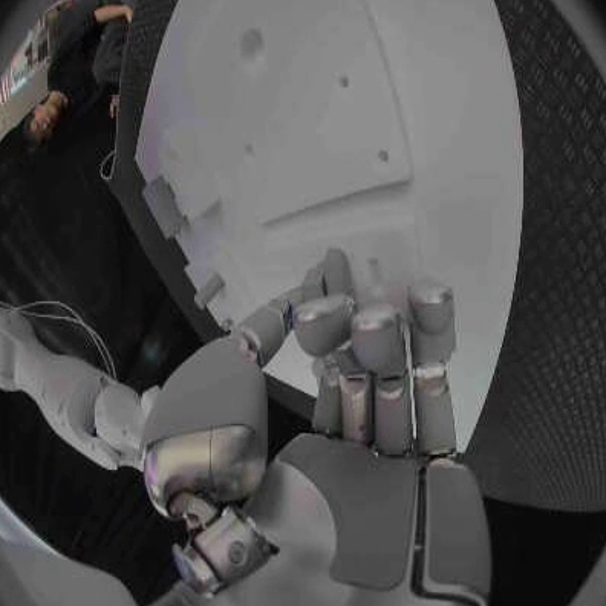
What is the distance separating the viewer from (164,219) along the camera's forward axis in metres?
0.203

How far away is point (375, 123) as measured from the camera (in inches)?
2.93

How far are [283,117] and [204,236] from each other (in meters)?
0.168

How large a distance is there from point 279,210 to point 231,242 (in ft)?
0.281

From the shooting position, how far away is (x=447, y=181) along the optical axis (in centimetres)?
7.4

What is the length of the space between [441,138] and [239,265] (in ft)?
0.634

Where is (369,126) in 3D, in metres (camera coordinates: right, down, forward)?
(0.029, -0.063, 0.077)

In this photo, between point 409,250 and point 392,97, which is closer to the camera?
point 392,97

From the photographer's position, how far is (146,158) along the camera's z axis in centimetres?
20.8

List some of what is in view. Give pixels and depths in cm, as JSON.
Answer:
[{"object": "board", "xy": [335, 104], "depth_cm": 7.9}]

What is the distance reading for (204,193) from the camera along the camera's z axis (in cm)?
16.0

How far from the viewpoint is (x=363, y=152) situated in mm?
85

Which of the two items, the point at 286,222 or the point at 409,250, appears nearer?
the point at 409,250

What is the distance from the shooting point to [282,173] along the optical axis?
11.6cm

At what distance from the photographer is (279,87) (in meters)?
0.087

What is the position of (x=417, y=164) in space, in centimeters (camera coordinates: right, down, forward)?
(5.1, -5.1, 7.9)

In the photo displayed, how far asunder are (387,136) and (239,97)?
9.1cm
